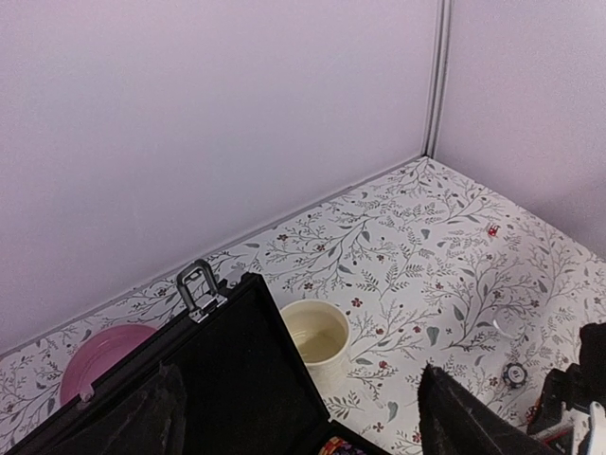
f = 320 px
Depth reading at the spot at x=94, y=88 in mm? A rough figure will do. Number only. 341
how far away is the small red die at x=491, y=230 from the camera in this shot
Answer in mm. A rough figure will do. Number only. 581
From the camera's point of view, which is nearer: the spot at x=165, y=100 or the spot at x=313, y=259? spot at x=165, y=100
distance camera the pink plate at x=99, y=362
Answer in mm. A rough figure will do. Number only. 382
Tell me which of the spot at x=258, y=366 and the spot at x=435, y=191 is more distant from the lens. spot at x=435, y=191
